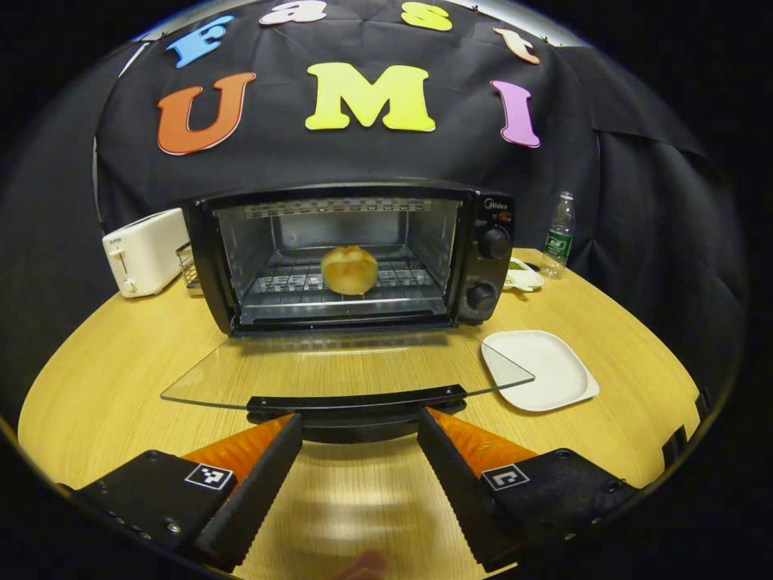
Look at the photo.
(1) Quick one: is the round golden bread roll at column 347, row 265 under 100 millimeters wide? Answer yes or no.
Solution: Yes
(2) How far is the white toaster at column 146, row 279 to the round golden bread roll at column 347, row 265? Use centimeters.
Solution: roughly 40.2 centimeters
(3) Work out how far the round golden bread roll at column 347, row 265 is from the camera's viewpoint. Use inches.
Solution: That's 11.0 inches.
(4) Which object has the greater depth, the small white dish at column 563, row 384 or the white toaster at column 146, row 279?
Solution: The white toaster, it's more distant.
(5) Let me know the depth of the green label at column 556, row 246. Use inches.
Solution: It's 15.9 inches away.
